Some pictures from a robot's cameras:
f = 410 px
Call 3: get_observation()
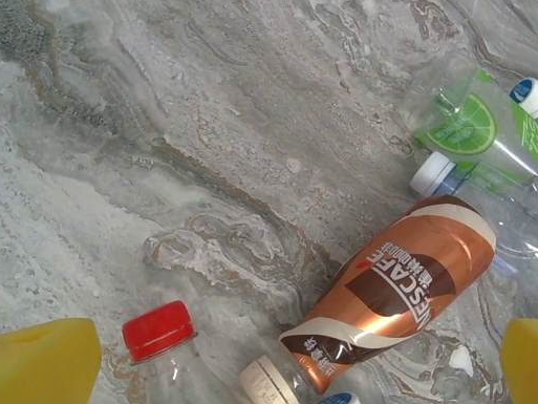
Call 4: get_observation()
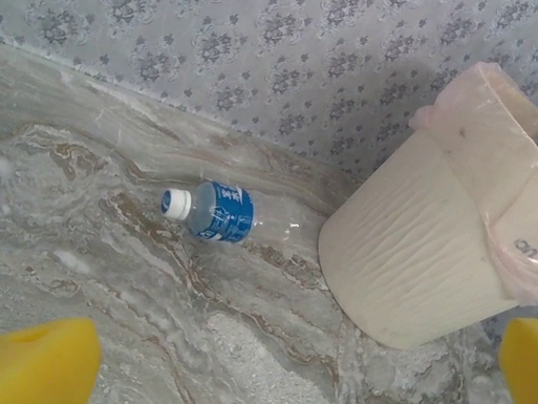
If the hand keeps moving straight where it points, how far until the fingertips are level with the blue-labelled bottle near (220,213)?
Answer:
For the fingertips to be even with the blue-labelled bottle near (220,213), the arm must advance 0.30 m.
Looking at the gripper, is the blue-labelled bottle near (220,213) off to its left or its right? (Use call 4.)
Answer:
Measured against the claw, the blue-labelled bottle near (220,213) lies left.
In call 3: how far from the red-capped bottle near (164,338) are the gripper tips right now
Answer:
The distance from the fingertips to the red-capped bottle near (164,338) is 0.11 m.
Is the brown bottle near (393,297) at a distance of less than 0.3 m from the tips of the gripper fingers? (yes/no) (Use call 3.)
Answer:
Yes.
